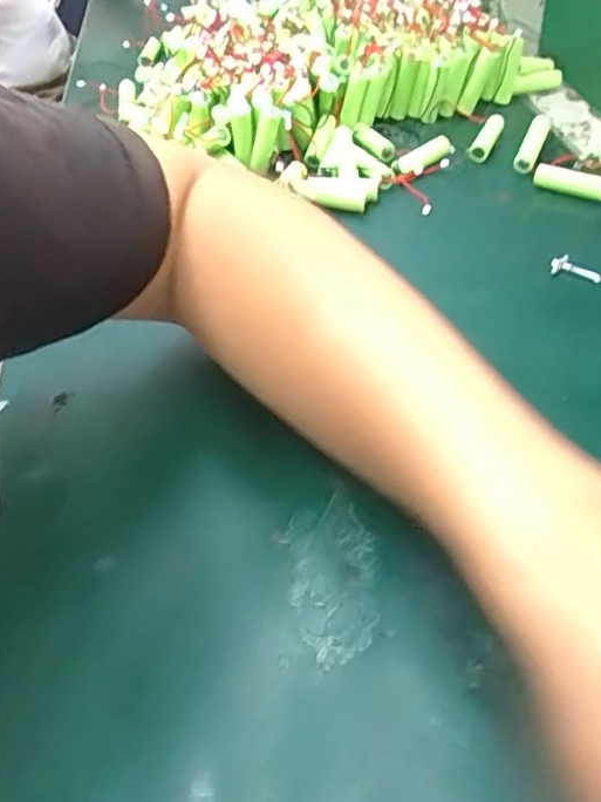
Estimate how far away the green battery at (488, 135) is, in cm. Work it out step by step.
Endpoints: (501, 115), (473, 161)
True size: about 4.1 cm
Apparent size = sqrt((501 - 473)^2 + (161 - 115)^2) = 54 px
Focal length: about 660 px
Depth = focal length * true size / apparent size = 660 * 4.1 / 54 = 50.1 cm
